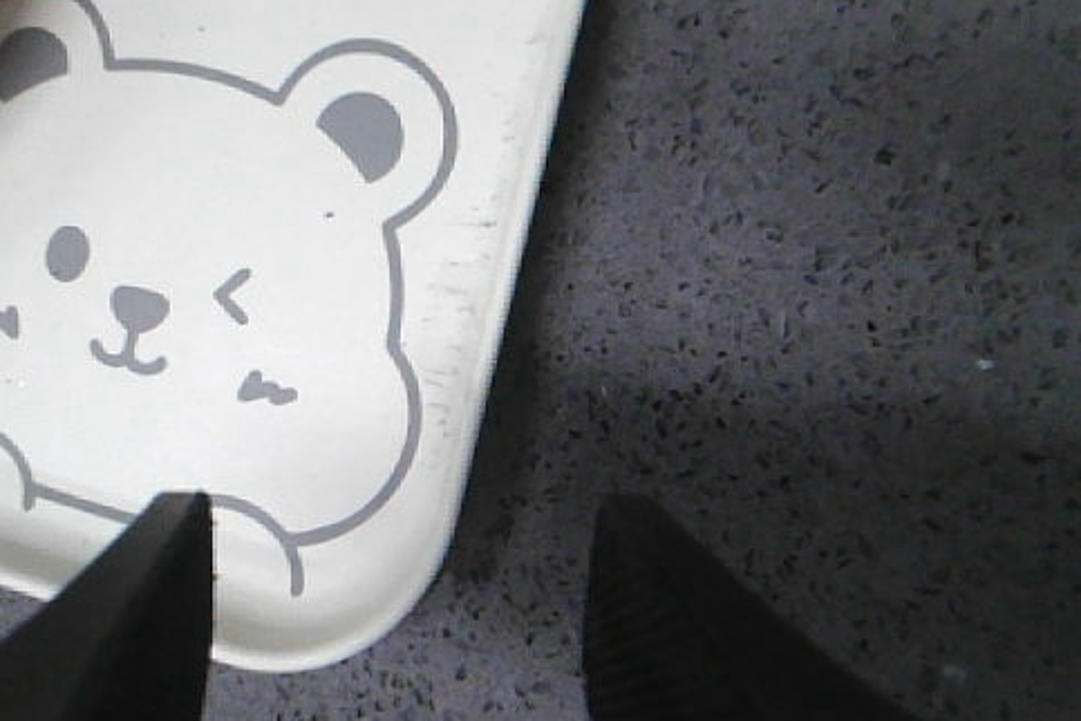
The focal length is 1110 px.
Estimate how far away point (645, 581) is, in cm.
10.0
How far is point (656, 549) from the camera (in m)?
0.102
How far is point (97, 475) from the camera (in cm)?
20.1
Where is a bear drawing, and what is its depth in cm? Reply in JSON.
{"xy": [164, 312], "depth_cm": 20.1}
